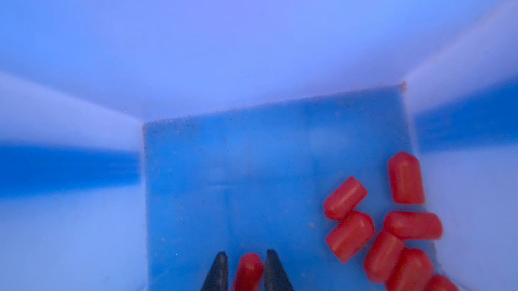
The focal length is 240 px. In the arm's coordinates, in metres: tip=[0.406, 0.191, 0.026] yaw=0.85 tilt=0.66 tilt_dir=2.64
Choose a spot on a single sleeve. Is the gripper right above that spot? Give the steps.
Single sleeve: at (246, 281)
Going straight down, the gripper lands at: (254, 254)
Offset right in the image ≈ -0.003 m
Offset up in the image ≈ -0.010 m
Image right, in the arm's axes = (cos(yaw), sin(yaw)) = (cos(0.85), sin(0.85)) = (0.660, 0.751)
Image up, in the arm's axes = (-sin(yaw), cos(yaw)) = (-0.751, 0.660)
Move = offset right × image right + offset up × image up = -0.003 × (0.660, 0.751) + (-0.010) × (-0.751, 0.660) = (0.006, -0.009) m
New position = tip + move = (0.406, 0.191) + (0.006, -0.009) = (0.412, 0.182) m
Distance to move = √(0.006² + (-0.009)²) = 0.011 m
Lined up (within 0.02 m)? 0.011 < 0.02, so yes
